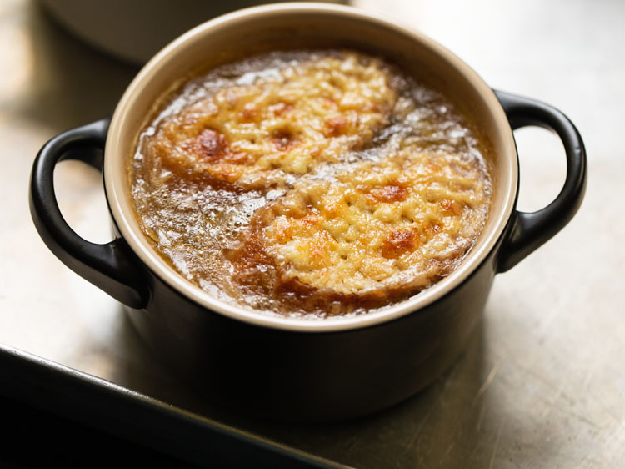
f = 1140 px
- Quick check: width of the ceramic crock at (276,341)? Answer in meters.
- roughly 0.156m
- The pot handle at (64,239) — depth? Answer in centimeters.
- roughly 32.6cm
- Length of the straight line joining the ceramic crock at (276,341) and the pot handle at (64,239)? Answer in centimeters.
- roughly 6.9cm
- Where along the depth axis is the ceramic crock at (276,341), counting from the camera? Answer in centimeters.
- roughly 31.2cm
